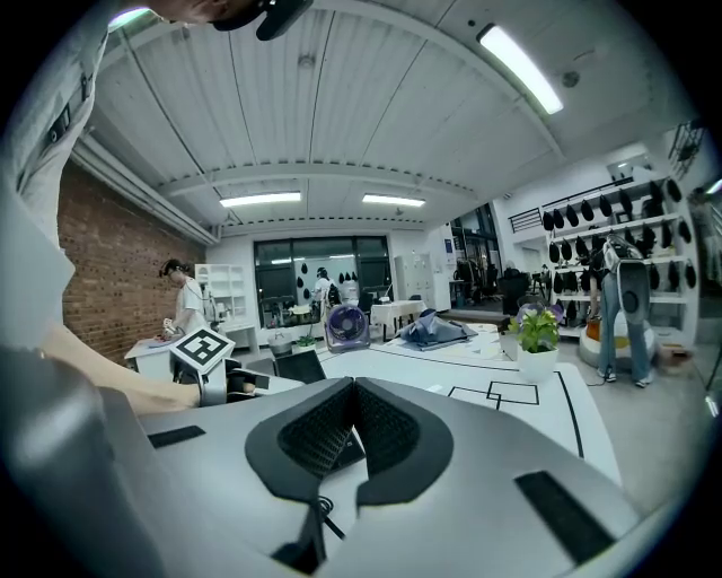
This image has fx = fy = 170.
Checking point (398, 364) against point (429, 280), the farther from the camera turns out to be point (429, 280).
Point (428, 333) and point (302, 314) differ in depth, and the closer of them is point (428, 333).
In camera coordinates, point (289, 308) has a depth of 4.0 m.
